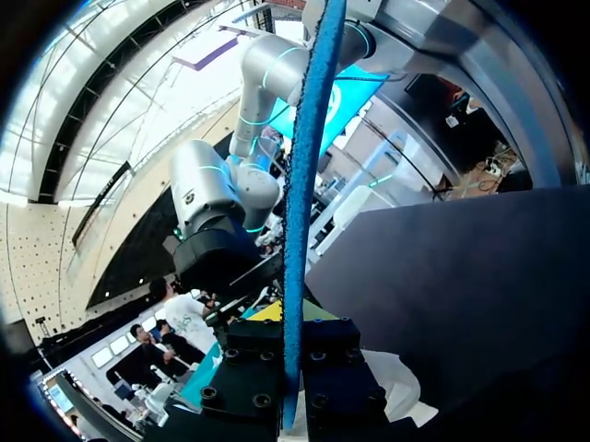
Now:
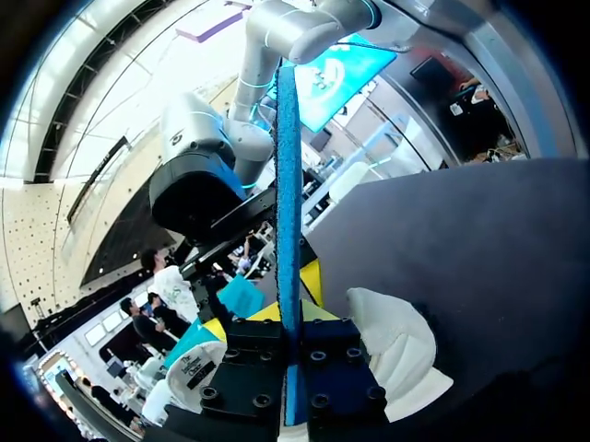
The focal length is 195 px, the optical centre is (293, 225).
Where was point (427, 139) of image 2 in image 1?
[425, 154]
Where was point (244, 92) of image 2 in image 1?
[244, 129]
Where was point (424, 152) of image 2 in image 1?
[424, 168]
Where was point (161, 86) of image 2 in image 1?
[162, 111]
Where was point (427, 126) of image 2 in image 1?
[424, 141]
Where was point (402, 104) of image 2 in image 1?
[398, 122]
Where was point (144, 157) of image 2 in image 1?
[147, 183]
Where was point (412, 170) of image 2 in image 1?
[412, 188]
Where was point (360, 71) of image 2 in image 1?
[356, 93]
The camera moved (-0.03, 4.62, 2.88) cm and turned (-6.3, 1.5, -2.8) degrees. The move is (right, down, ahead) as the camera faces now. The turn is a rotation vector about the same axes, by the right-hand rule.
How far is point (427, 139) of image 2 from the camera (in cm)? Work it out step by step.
In image 1: (425, 154)
Lens distortion: too large to triangulate
Depth ≈ 141.9 cm
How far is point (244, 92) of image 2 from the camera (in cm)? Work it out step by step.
In image 1: (244, 129)
Lens distortion: too large to triangulate
Depth ≈ 47.2 cm
